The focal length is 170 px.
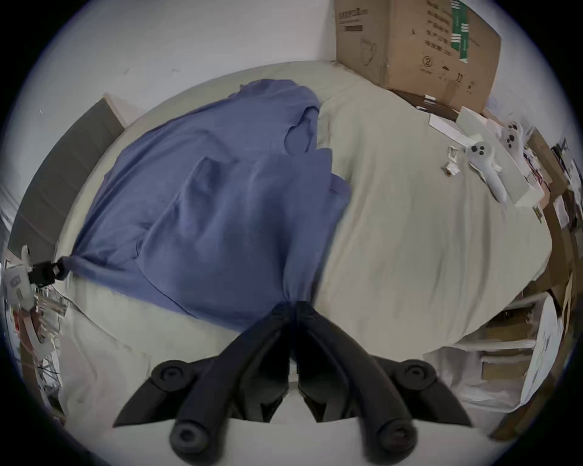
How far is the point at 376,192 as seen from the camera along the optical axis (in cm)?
16.9

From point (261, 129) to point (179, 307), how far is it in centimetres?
27.7

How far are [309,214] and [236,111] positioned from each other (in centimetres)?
32.3

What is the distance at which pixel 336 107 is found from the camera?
272 millimetres

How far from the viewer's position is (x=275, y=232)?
0.16 meters

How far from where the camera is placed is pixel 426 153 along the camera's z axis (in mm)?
198

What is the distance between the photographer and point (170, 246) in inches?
6.35

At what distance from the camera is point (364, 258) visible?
0.14 meters

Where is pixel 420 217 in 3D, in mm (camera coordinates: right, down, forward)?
(137, -17, 150)

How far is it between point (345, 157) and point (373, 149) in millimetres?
51

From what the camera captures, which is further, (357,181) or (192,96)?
(192,96)

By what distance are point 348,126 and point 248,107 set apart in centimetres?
22.2

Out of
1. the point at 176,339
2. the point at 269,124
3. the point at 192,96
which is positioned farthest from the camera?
the point at 192,96

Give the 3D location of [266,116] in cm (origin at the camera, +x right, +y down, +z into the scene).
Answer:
(-4.6, -21.6, 27.0)

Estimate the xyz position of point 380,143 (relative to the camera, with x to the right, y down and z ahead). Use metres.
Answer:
(0.130, -0.131, 0.209)

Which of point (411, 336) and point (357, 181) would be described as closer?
point (411, 336)

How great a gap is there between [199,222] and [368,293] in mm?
179

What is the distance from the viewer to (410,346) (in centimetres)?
10.0

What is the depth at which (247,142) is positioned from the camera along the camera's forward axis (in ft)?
0.77

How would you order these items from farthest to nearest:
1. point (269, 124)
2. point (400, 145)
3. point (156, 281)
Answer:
point (269, 124), point (400, 145), point (156, 281)

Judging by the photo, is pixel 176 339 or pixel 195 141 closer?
pixel 176 339

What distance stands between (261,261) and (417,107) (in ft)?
1.63

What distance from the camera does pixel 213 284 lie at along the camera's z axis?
143 mm
